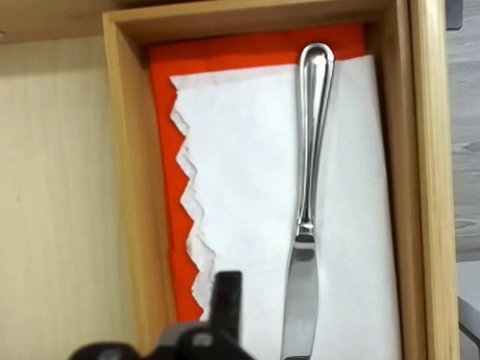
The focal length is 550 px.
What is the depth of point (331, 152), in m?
0.33
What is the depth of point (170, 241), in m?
0.34
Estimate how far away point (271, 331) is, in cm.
34.3
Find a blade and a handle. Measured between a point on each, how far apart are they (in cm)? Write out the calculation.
Blade: pixel (303, 266), depth ≈ 33.5 cm
Handle: pixel (315, 65), depth ≈ 32.1 cm
Difference in the image plane ≈ 11.8 cm
Depth difference = 33.5 - 32.1 = 1.4 cm
Distance = sqrt(difference in the image plane^2 + depth difference^2) = sqrt(11.8^2 + 1.4^2) = 11.9 cm
